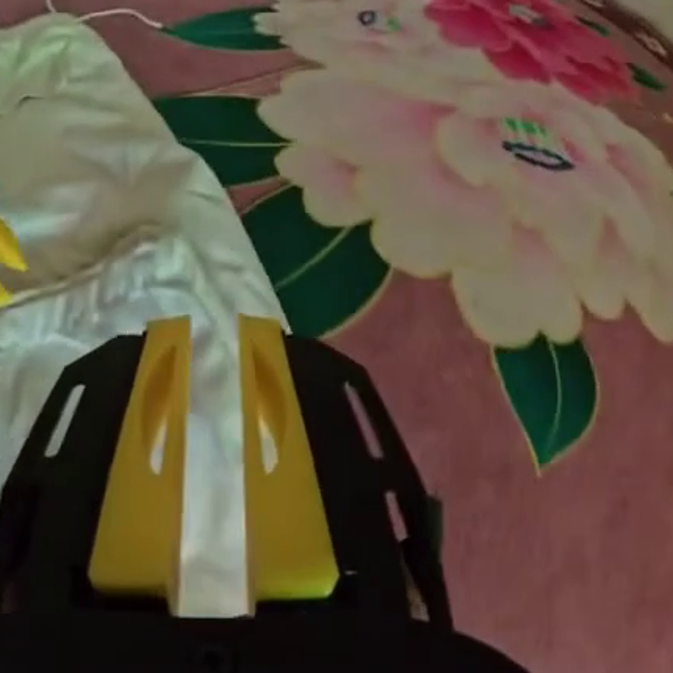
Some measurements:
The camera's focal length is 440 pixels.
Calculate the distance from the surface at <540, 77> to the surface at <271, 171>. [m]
0.618 m

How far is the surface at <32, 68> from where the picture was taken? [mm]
404 mm

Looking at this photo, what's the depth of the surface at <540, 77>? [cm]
71.7 cm

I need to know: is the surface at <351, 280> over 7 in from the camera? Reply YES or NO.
YES

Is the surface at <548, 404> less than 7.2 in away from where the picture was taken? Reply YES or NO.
NO

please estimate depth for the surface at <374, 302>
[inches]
15.8 in

